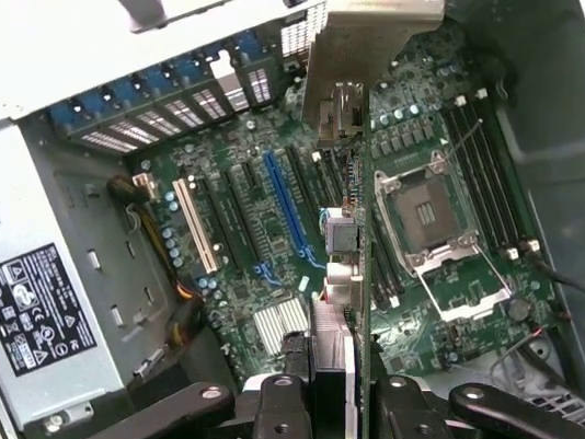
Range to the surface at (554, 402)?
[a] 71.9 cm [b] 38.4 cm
b

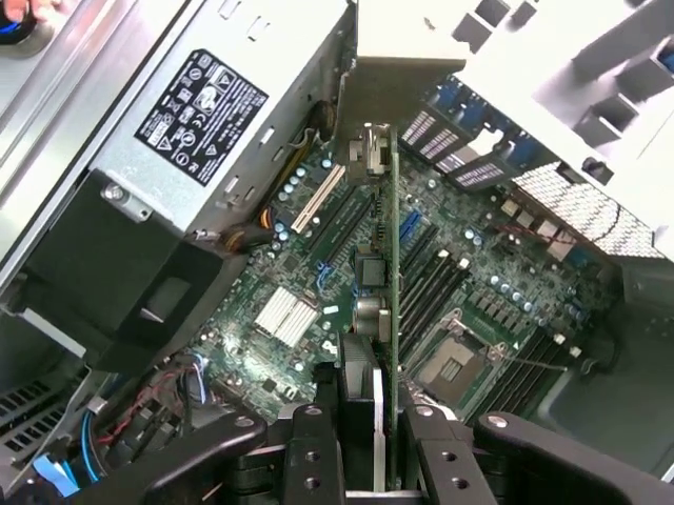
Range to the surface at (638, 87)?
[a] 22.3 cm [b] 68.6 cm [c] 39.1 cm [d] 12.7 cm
c

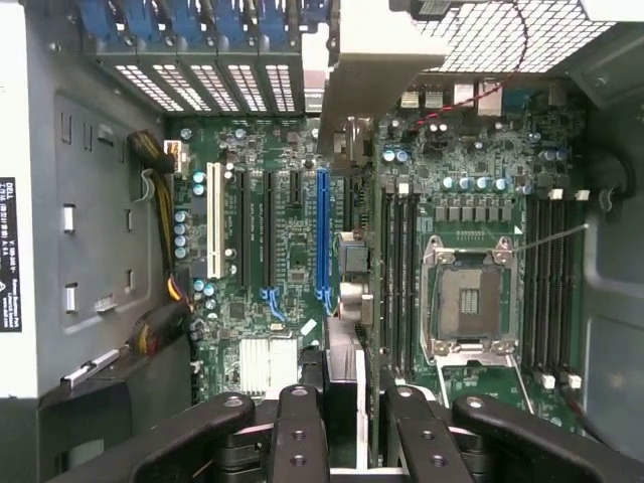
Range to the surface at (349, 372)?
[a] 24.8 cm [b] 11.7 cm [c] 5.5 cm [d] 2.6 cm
b

